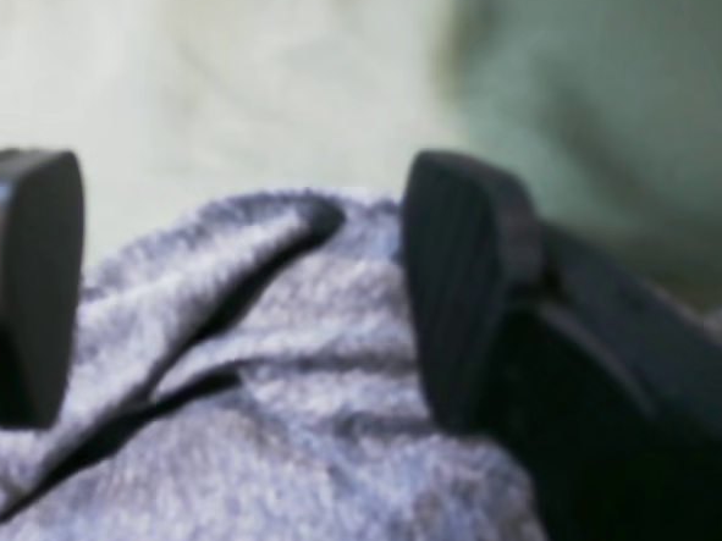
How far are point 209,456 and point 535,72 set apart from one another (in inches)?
5.47

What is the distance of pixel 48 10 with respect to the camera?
0.242 meters

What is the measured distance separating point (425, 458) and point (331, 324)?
0.039 metres

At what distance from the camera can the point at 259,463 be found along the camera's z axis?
159 millimetres

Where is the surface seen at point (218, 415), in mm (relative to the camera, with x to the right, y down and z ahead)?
(-36, 36, 167)

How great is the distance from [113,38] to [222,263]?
0.404ft

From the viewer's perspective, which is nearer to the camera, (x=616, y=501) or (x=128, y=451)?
(x=616, y=501)

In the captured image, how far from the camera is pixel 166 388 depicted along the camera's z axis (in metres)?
0.167

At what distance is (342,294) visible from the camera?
0.158 m

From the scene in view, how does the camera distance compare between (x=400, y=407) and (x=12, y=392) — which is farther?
(x=400, y=407)

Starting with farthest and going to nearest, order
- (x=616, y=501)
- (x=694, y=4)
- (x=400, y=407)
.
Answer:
(x=694, y=4), (x=400, y=407), (x=616, y=501)

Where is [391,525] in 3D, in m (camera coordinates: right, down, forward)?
(0.005, 0.046, 0.126)

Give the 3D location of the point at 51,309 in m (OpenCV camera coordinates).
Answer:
(-0.043, 0.006, 0.088)

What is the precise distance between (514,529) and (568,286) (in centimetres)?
6.0

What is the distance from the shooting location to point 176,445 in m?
0.166

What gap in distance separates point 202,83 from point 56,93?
0.058 m

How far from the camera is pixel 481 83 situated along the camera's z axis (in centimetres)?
20.2

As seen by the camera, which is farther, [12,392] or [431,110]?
[431,110]

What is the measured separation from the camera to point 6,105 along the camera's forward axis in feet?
0.750

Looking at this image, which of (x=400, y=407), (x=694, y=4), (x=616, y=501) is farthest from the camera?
(x=694, y=4)

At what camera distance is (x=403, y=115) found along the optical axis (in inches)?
7.97

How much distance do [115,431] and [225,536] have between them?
0.045 meters

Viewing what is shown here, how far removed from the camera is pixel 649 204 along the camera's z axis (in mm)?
183
